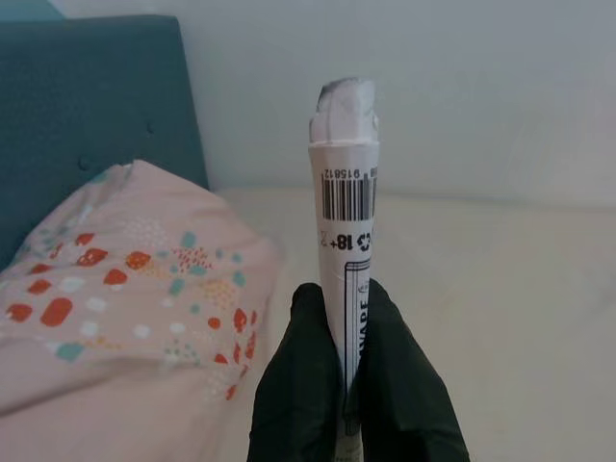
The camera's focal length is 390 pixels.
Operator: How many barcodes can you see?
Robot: There is one barcode.
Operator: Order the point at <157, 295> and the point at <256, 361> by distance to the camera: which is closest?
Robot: the point at <157, 295>
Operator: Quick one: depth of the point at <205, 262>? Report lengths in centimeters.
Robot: approximately 57.4 cm
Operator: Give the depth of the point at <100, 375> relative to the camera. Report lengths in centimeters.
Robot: approximately 40.2 cm
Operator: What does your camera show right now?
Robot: Dark gripper fingers hold up a narrow white printed wrapper with a barcode, in front of a pale surface with a pink patterned fabric and a dark teal object on the left.
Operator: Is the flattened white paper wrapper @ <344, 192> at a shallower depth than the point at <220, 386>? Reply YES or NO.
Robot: YES
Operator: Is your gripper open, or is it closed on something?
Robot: Closed on an object
